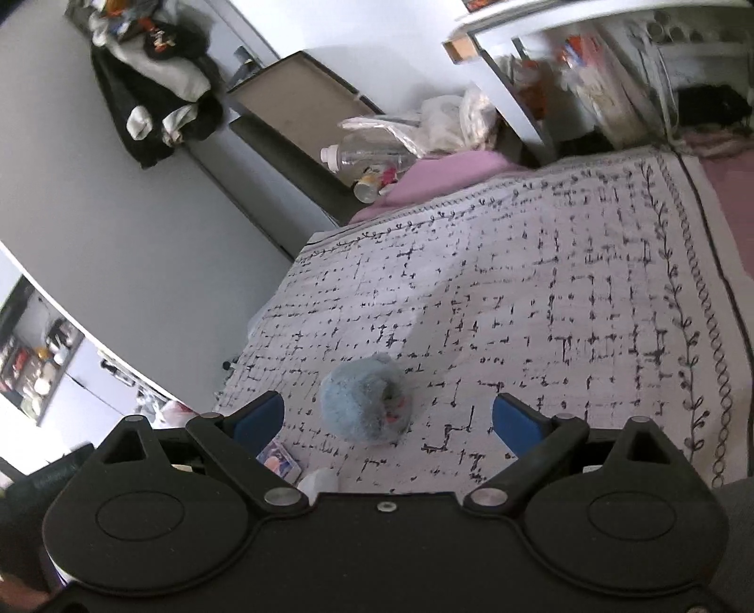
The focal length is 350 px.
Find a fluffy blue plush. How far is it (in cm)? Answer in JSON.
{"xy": [365, 403], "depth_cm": 28.5}
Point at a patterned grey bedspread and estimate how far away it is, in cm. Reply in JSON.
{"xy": [574, 286], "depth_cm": 29.6}
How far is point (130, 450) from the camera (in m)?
0.07
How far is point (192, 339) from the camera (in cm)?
135.9
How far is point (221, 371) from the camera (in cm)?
145.4
